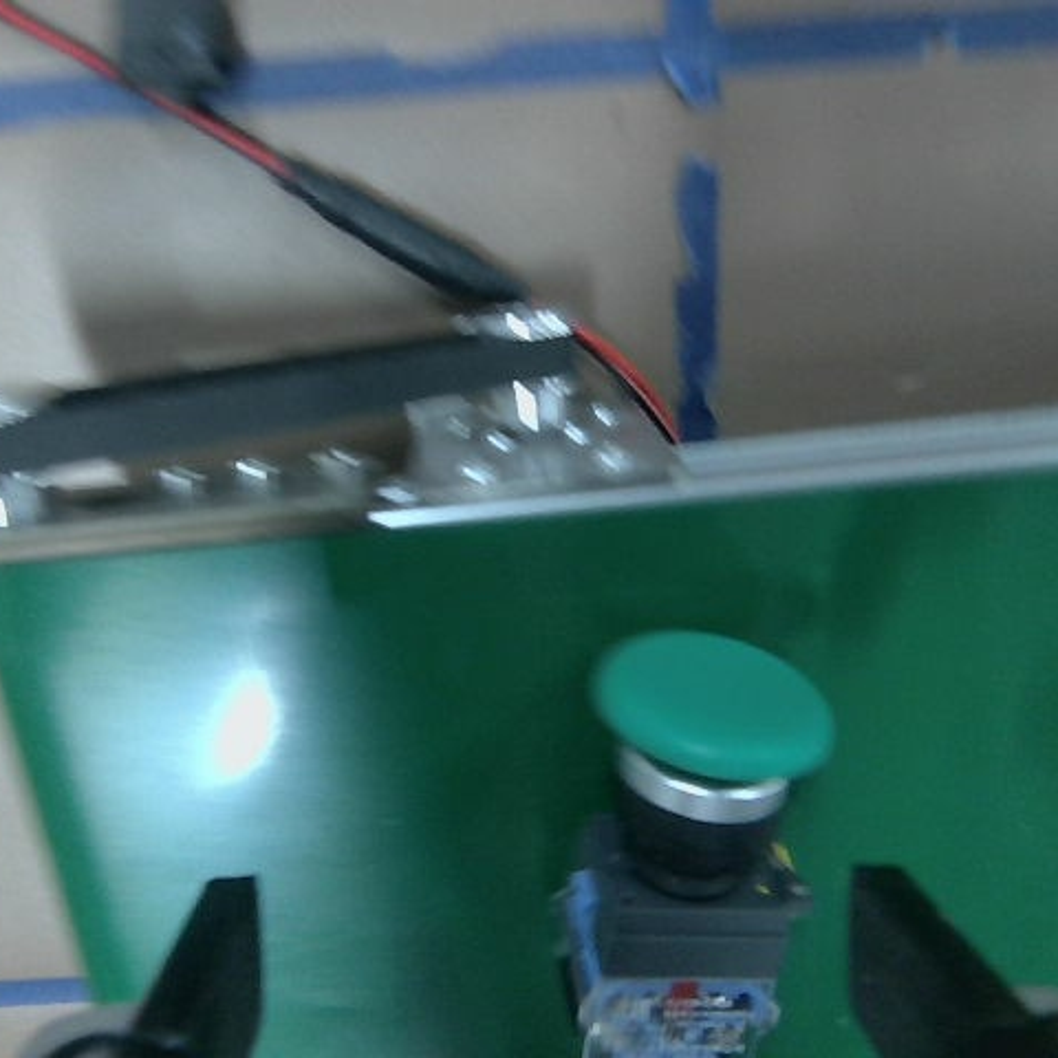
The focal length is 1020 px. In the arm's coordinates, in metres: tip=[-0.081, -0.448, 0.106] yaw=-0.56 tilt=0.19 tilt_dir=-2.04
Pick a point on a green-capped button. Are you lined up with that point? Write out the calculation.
Green-capped button: at (713, 706)
Where the gripper would land: (529, 777)
Error right in the picture ≈ 0.032 m
Error up in the picture ≈ 0.019 m
Picture right, in the arm's axes = (cos(yaw), sin(yaw)) = (cos(-0.56), sin(-0.56)) = (0.847, -0.531)
Picture up, in the arm's axes = (-sin(yaw), cos(yaw)) = (0.531, 0.847)
Move = error right × picture right + error up × picture up = 0.032 × (0.847, -0.531) + 0.019 × (0.531, 0.847) = (0.037, -0.001) m
New position = tip + move = (-0.081, -0.448) + (0.037, -0.001) = (-0.044, -0.449) m
Distance to move = √(0.037² + (-0.001)²) = 0.037 m
Lined up (within 0.02 m)? 0.037 ≥ 0.02, so no
